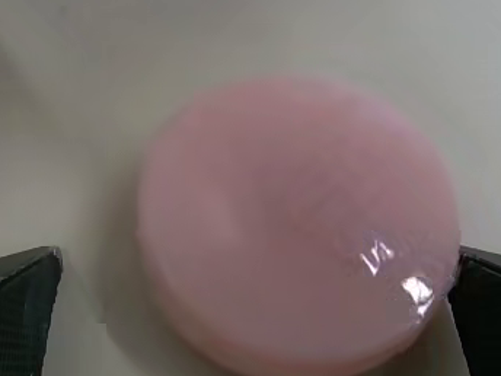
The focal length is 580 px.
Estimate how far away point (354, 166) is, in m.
0.09
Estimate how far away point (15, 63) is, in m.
0.12
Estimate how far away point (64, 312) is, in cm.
9.6
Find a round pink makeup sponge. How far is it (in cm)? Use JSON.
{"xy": [297, 217], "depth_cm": 8.8}
